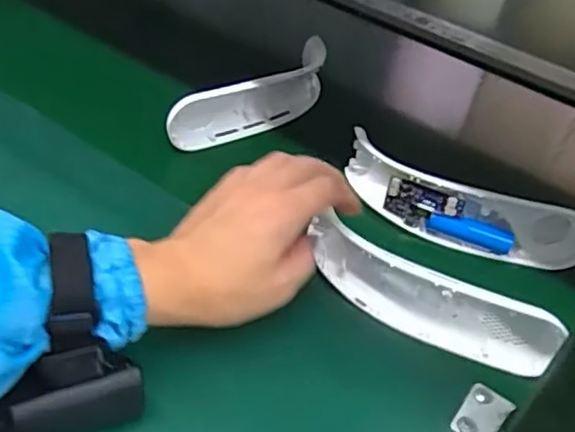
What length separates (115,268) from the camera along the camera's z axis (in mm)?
344

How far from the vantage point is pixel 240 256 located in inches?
14.42

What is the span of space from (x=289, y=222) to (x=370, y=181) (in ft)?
0.597

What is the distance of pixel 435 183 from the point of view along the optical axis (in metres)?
0.490

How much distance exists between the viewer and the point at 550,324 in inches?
15.56

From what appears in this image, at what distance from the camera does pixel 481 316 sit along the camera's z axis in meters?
0.437

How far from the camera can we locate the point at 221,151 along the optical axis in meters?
0.569

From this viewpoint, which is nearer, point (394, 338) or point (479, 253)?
point (394, 338)

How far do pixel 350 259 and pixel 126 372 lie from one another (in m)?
0.183

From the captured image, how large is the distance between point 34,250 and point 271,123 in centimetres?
31.7

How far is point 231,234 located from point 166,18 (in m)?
1.343

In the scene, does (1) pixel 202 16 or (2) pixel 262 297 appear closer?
(2) pixel 262 297

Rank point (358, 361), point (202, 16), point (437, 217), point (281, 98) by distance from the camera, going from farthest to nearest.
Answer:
point (202, 16), point (281, 98), point (437, 217), point (358, 361)

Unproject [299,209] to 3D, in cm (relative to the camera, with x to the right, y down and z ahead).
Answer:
(0.7, -0.4, 38.8)

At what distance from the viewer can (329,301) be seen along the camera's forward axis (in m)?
0.450

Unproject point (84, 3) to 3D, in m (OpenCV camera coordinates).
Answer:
(-0.525, -0.550, 1.672)

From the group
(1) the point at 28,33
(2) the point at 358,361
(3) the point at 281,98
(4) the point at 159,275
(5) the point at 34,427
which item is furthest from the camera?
(1) the point at 28,33

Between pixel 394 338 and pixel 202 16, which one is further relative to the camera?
pixel 202 16

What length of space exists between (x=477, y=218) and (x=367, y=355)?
148 millimetres

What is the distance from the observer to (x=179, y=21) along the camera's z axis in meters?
1.581

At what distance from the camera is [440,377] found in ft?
1.348

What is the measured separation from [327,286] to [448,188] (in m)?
0.119

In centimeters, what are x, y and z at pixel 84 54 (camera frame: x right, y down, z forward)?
(-23.7, -18.8, 75.1)
